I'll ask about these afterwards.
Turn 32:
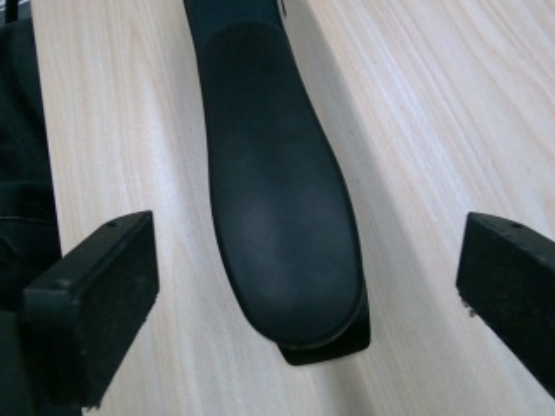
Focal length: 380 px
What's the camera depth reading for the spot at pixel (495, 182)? 7.2 inches or so.
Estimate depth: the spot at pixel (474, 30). Approximately 8.2 inches.
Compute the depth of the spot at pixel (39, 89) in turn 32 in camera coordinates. It's about 10.6 inches away.
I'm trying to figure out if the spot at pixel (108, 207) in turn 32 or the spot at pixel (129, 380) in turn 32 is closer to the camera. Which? The spot at pixel (129, 380) in turn 32.
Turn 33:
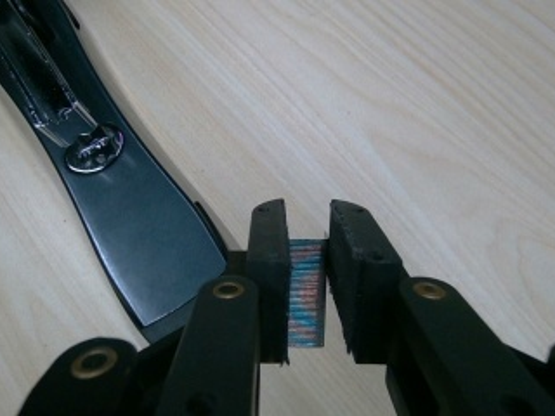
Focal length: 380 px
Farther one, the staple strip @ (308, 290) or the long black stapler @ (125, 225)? The long black stapler lies farther out.
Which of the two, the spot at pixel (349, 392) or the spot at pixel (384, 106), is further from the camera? It's the spot at pixel (384, 106).
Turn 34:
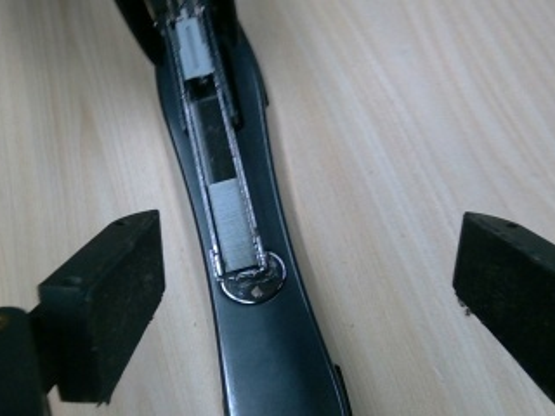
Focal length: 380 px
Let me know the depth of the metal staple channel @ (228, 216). 5.5 inches.
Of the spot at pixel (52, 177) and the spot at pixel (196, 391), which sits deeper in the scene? That's the spot at pixel (52, 177).
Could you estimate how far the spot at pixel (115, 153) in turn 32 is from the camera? Depth: 8.6 inches.
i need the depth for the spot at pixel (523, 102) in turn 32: It's about 7.6 inches away.
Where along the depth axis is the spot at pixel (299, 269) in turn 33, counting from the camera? That's 3.9 inches.
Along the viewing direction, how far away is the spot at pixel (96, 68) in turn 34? Roughly 8.3 inches.
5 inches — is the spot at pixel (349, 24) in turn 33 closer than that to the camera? No.
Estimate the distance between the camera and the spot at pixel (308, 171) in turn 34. 7.3 inches from the camera.
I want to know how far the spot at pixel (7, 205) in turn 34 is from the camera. That's 7.6 inches.
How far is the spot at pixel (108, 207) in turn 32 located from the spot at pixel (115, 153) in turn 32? approx 1.3 inches
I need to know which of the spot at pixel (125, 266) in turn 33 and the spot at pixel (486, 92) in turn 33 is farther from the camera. The spot at pixel (486, 92) in turn 33, I'd say.
